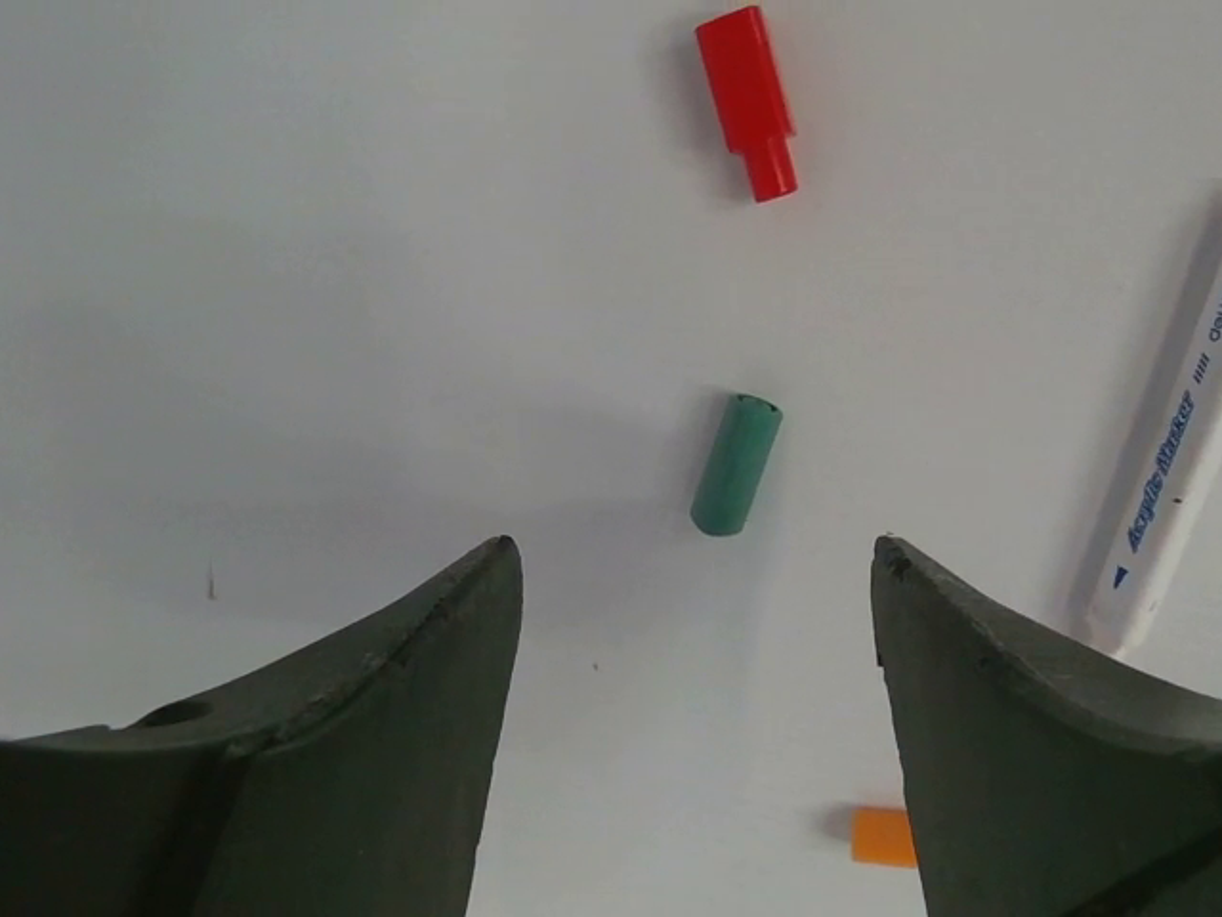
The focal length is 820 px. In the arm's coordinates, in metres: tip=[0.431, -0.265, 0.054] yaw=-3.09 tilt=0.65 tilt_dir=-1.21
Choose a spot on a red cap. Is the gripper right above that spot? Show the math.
Red cap: pixel (736, 46)
Going straight down, the gripper lands at: (729, 504)
Gap right in the image ≈ 0.002 m
Gap up in the image ≈ 0.091 m
Image right, in the arm's axes = (cos(yaw), sin(yaw)) = (cos(-3.09), sin(-3.09)) = (-0.999, -0.052)
Image up, in the arm's axes = (-sin(yaw), cos(yaw)) = (0.052, -0.999)
Move = gap right * image right + gap up * image up = 0.002 * (-0.999, -0.052) + 0.091 * (0.052, -0.999) = (0.003, -0.091) m
Target = tip + move = (0.431, -0.265) + (0.003, -0.091) = (0.434, -0.356) m
Distance to move = sqrt(0.003^2 + (-0.091)^2) = 0.091 m
Lined up (within 0.02 m)? 0.091 >= 0.02, so no
